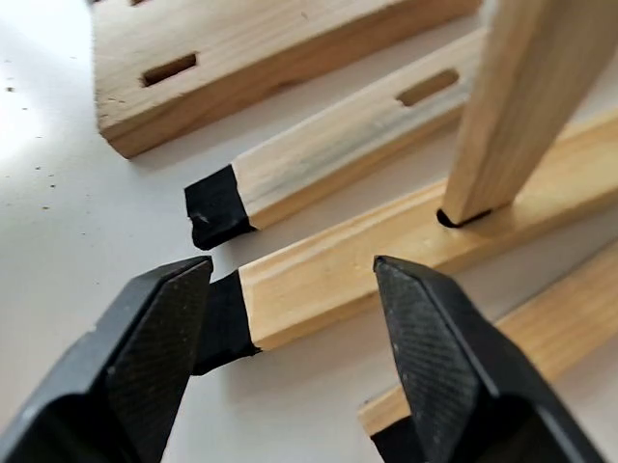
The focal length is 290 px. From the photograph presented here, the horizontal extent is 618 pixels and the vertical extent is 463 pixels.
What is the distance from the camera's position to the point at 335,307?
4.52 inches

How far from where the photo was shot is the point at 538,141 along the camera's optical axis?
0.085 m

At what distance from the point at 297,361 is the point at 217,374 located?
3.6 centimetres

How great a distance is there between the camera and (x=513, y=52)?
0.061 metres

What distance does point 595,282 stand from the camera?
112 millimetres

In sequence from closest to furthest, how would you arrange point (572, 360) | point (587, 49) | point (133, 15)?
point (587, 49), point (572, 360), point (133, 15)

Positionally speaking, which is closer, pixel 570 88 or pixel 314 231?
pixel 570 88

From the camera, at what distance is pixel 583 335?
0.107 metres

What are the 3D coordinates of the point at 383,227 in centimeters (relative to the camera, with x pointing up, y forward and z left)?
(0.9, 12.3, -3.5)

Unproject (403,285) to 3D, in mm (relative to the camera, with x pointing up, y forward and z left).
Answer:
(-10, 79, -28)

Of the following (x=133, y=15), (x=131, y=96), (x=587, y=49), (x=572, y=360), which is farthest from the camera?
(x=133, y=15)

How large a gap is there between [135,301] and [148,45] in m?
0.196

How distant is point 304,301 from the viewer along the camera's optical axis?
0.118 metres

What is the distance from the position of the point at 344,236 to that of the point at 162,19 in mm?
197

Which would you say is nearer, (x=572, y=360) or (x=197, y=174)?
(x=572, y=360)

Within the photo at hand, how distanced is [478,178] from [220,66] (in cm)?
14.9

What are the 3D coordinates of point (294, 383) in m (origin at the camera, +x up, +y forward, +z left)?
(-0.056, 0.121, 0.002)

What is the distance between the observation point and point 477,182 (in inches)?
3.71

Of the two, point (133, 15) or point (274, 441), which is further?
point (133, 15)

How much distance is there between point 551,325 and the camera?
11.0cm

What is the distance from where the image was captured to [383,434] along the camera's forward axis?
0.349 ft

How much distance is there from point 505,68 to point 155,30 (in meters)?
0.215
